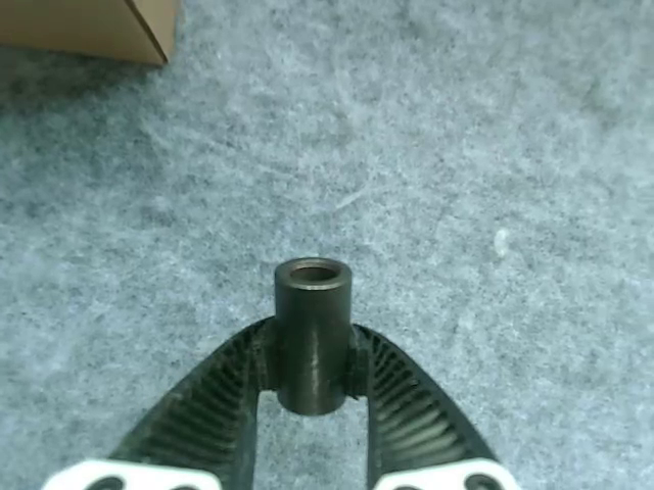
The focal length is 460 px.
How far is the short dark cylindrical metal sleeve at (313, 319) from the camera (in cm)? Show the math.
Physical span ≈ 3.8 cm
Endpoints: (313, 258), (313, 414)
Span in the image = 414 - 258 = 156 px
Depth = focal length · physical span / span in the image = 460 · 3.8 / 156 = 11.2 cm
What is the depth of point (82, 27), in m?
0.130
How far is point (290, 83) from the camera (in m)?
0.156
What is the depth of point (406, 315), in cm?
15.5
